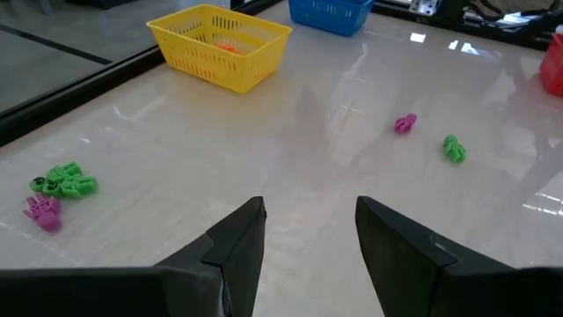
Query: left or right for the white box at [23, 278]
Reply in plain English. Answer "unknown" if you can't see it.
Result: unknown
Query: Do you see a purple trinket anywhere? (Y/N)
Result: Y.
